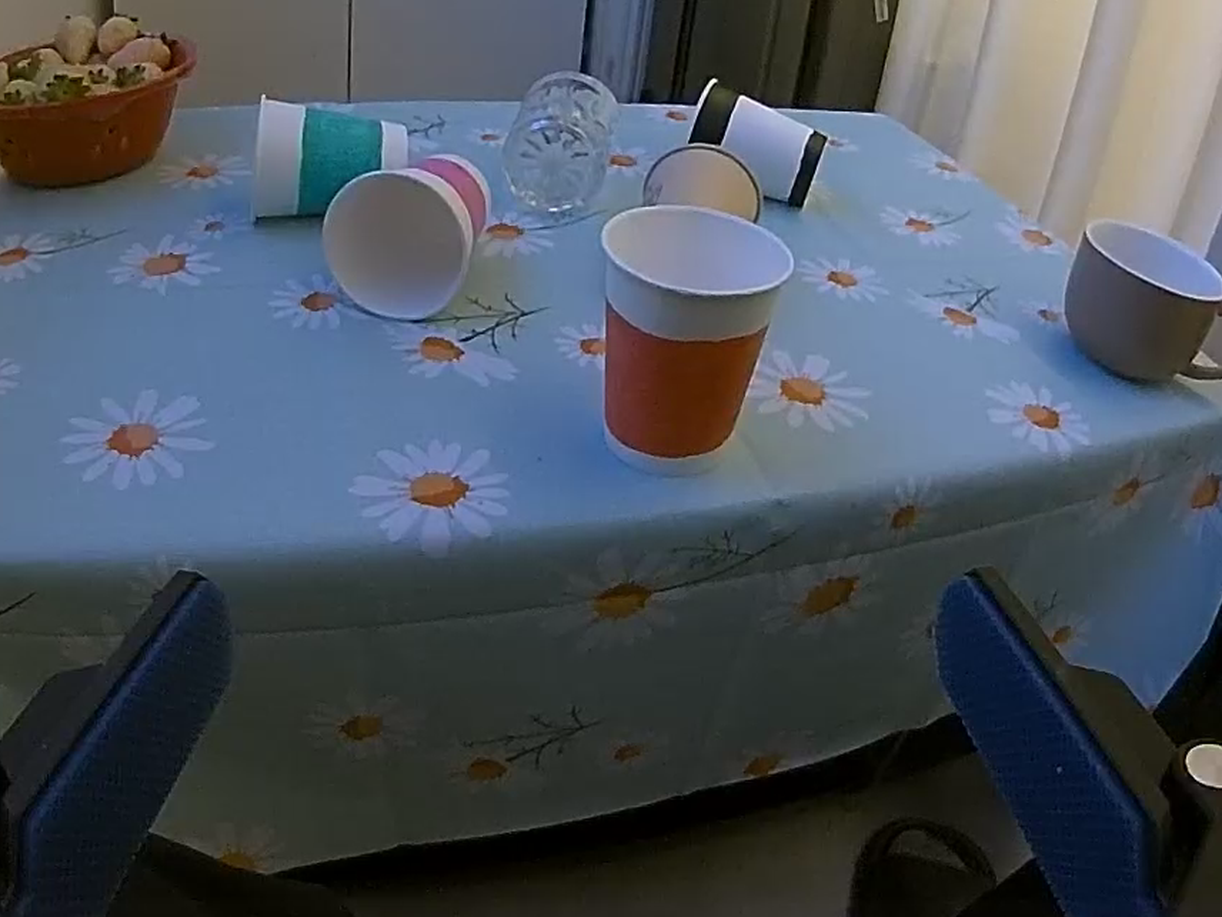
Question: If a cloth were dragged sideways across the view toward the right, which would be the final one it met, the tan cup at pixel (1144, 304) or the orange cup at pixel (693, 273)?
Answer: the tan cup

Question: A cursor meant for the tan cup at pixel (1144, 304) was placed on the orange cup at pixel (693, 273) by mistake. Which direction, as seen in this photo, corrects it: left or right?
Answer: right

